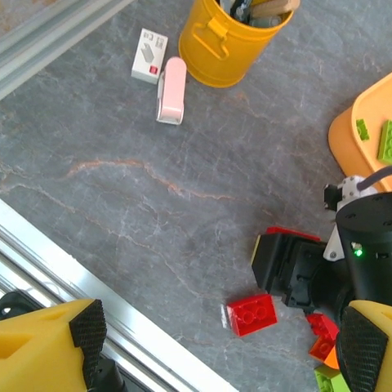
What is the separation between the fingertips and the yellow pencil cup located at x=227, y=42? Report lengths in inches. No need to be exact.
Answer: 11
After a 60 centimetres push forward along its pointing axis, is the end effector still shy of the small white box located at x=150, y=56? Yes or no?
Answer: no
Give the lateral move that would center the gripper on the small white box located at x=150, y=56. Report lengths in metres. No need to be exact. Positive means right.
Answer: -0.08
